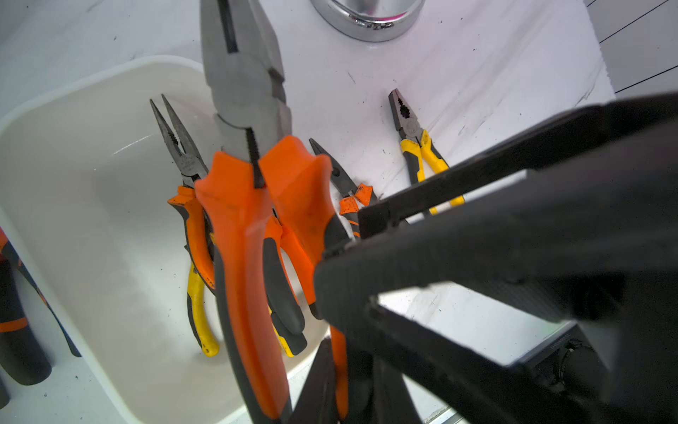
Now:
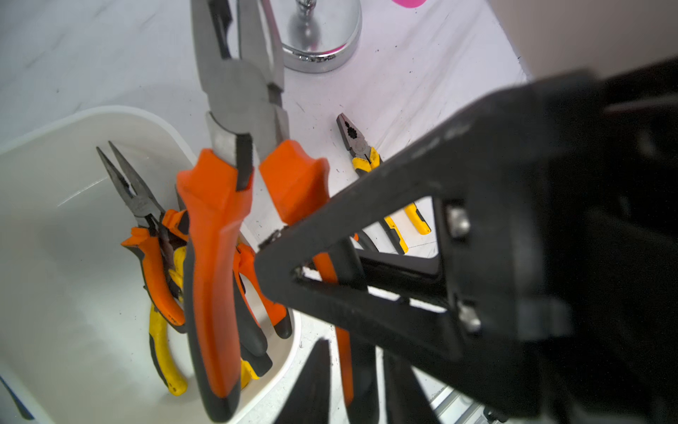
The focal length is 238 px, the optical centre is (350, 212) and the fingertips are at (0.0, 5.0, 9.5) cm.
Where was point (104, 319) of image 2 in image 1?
[146, 273]
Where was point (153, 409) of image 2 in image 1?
[186, 366]
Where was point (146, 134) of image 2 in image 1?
[197, 90]
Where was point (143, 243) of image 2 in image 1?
[188, 203]
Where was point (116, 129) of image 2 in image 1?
[170, 80]
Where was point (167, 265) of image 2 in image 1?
[209, 228]
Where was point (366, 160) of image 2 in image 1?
[416, 143]
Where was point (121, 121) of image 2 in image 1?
[176, 72]
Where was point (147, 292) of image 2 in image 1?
[188, 252]
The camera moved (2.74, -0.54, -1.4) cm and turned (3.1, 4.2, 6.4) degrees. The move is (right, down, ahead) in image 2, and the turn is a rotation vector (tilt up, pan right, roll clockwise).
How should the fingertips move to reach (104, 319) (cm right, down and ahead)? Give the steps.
Same point in image 1: (146, 273)
Lens distortion: small
Corrected for the turn = (146, 273) rotated by (-3.1, -4.2, -6.4) degrees = (119, 317)
Disparity in x = 119 - 104 = 15 px
Pixels from centre = 119 - 350 = -231 px
Depth = (focal length * move right - pixels from centre * move ahead) / disparity = (238 * 2.74 - (-231) * (-1.4)) / 15 = (652.12 - 323.4) / 15 = 328.72 / 15 = 21.9 cm
Right of the camera: about -22.8 cm
Down from the camera: about 9.2 cm
Offset = (right, down, depth) - fingertips = (-22.8, 9.2, 21.9) - (0.0, 5.0, 9.5) = (-22.8, 4.2, 12.4) cm
If I closed now, would that point be between the fingertips? no
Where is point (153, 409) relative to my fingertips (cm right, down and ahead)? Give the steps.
Same point in image 1: (186, 366)
Lens distortion: small
Corrected for the turn = (186, 366) rotated by (-3.1, -4.2, -6.4) degrees = (172, 415)
Disparity in x = 172 - 153 = 19 px
Pixels from centre = 172 - 350 = -178 px
Depth = (focal length * move right - pixels from centre * move ahead) / disparity = (238 * 2.74 - (-178) * (-1.4)) / 19 = (652.12 - 249.2) / 19 = 402.92 / 19 = 21.2 cm
Right of the camera: about -17.7 cm
Down from the camera: about 16.5 cm
Offset = (right, down, depth) - fingertips = (-17.7, 16.5, 21.2) - (0.0, 5.0, 9.5) = (-17.7, 11.5, 11.7) cm
If I closed now, would that point be between the fingertips? no
